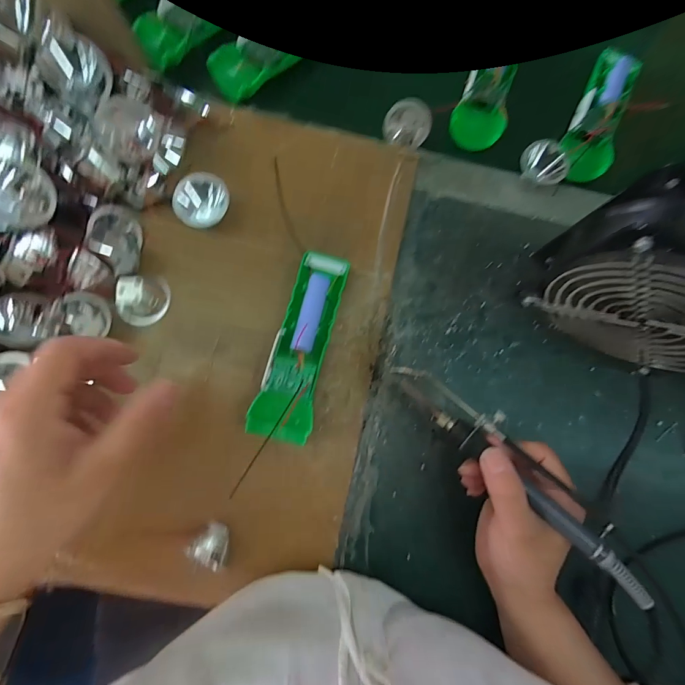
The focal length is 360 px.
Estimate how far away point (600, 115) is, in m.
0.339
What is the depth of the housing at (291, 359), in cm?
30.4
